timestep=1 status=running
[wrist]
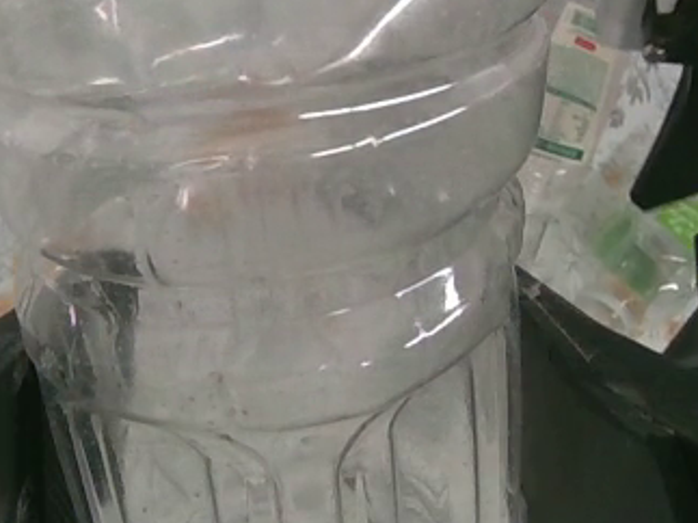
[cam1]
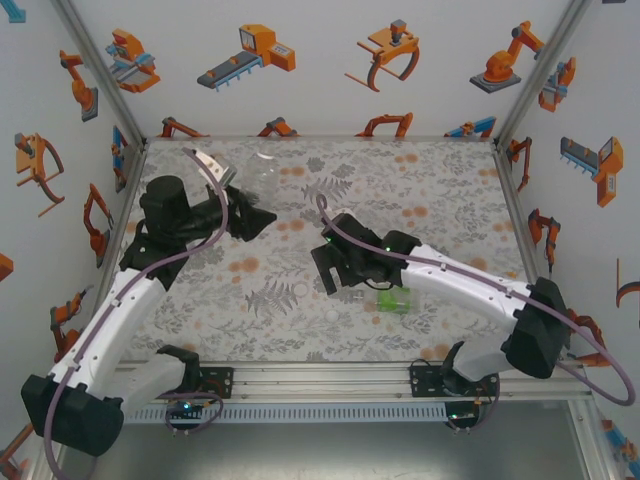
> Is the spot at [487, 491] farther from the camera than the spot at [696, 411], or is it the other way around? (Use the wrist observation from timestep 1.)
The spot at [487, 491].
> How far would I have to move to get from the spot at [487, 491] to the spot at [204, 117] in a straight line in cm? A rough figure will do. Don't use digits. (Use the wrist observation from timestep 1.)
Six centimetres.
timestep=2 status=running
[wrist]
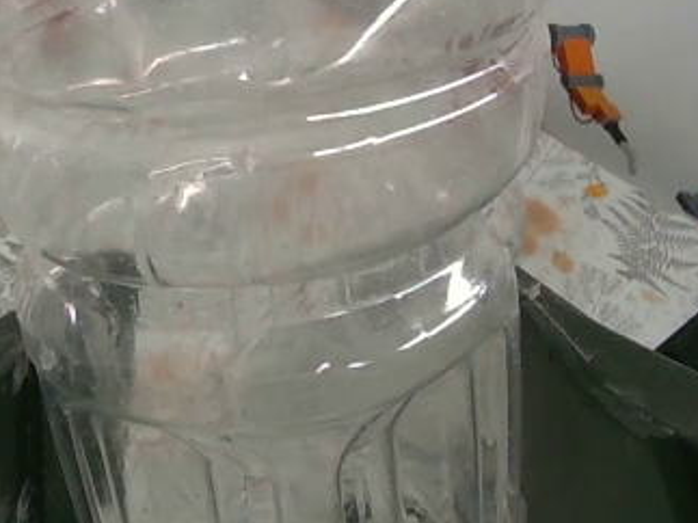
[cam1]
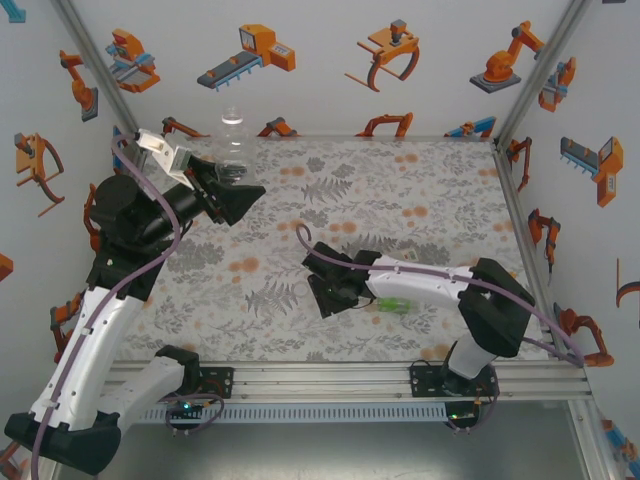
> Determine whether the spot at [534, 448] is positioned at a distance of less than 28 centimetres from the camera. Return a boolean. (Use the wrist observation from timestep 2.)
True
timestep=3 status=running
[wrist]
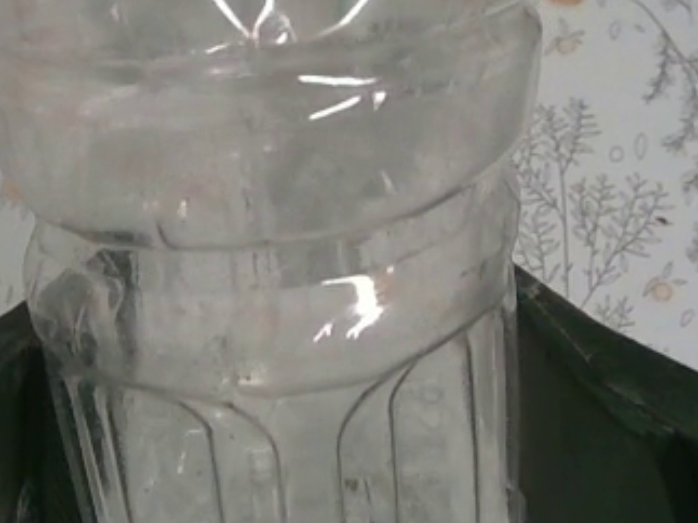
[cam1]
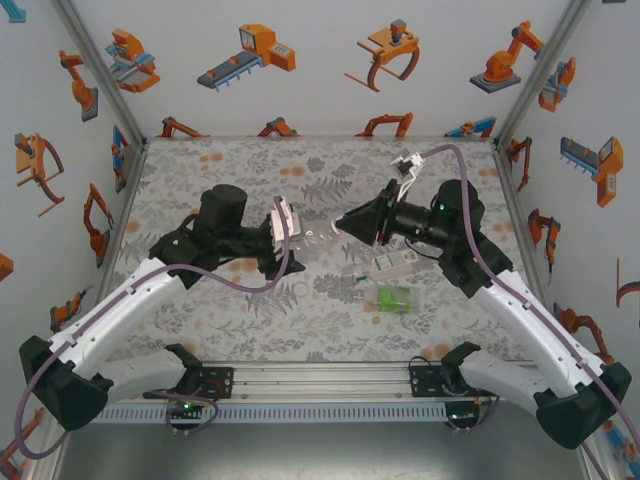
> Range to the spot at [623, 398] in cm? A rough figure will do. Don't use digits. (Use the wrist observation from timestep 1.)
Nine centimetres.
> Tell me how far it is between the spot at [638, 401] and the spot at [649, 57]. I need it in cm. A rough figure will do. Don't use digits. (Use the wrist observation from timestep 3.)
Thirty-four centimetres.
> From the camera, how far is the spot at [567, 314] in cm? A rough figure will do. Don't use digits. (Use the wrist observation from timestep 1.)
Eleven centimetres.
